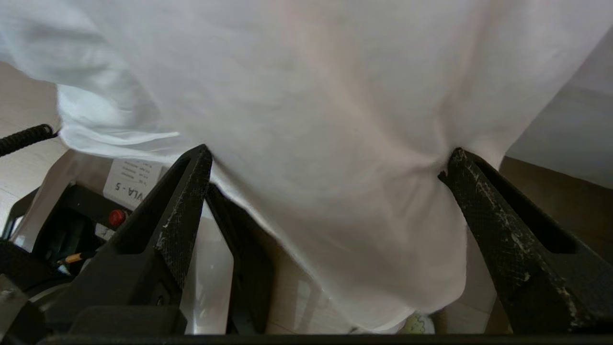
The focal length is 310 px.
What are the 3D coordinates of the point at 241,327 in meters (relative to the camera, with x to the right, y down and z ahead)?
(-0.107, 0.246, 0.497)

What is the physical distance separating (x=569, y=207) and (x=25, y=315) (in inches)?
31.18

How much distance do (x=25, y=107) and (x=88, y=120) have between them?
3.360 ft

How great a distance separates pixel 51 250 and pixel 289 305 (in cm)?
46.8

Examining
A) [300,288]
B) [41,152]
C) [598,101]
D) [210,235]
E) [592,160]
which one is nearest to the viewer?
[598,101]

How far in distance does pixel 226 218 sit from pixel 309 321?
320 millimetres

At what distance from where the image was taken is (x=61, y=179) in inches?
22.07

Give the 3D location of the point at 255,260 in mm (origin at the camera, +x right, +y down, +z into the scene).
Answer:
(-100, 163, 589)

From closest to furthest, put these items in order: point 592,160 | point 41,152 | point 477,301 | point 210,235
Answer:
point 592,160
point 210,235
point 477,301
point 41,152

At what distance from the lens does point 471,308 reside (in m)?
0.603

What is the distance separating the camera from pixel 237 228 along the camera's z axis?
21.58 inches

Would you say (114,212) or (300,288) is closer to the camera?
(114,212)

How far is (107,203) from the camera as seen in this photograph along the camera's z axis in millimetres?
536

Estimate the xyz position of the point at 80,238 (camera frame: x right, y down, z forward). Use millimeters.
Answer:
(-406, 114, 548)

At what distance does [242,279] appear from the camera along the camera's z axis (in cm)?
50.9

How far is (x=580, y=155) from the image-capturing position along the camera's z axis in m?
0.237

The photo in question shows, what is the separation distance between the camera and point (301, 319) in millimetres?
683

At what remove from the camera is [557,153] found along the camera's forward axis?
25.1 centimetres

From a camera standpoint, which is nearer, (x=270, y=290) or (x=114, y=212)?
(x=114, y=212)

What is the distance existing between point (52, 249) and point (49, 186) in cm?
11.4

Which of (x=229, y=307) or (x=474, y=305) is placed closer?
(x=229, y=307)

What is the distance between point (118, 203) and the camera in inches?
21.05

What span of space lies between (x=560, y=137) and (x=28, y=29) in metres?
0.329
